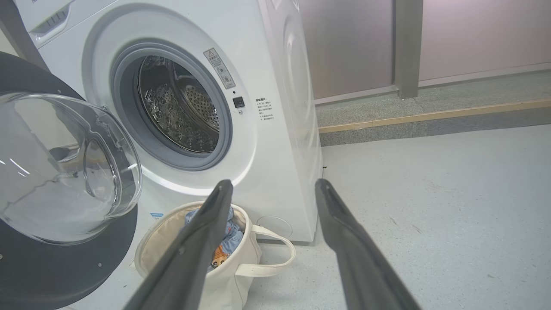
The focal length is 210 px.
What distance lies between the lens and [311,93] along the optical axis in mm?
820

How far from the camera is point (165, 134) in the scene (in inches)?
26.59

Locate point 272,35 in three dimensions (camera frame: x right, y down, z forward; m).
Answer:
(-0.003, -0.218, 0.384)

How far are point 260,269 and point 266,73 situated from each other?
39.0 centimetres

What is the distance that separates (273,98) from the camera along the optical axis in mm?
419

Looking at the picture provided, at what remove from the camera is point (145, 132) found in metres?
0.62

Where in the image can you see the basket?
[241,275]

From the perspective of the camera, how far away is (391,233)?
2.044 ft

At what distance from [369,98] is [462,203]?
781 mm

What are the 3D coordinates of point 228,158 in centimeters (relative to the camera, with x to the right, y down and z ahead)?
(-12.0, 1.0, 56.1)

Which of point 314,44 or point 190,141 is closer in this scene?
point 190,141

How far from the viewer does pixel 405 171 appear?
83.7 cm

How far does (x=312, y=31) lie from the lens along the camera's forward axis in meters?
1.22

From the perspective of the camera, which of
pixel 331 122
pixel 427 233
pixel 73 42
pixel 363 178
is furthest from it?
pixel 331 122

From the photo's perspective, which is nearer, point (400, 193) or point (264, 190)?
point (264, 190)

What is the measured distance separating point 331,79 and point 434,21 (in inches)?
22.91

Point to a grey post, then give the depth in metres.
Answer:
[406,42], 1.023 metres

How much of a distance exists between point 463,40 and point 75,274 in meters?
1.70

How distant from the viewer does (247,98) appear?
450mm
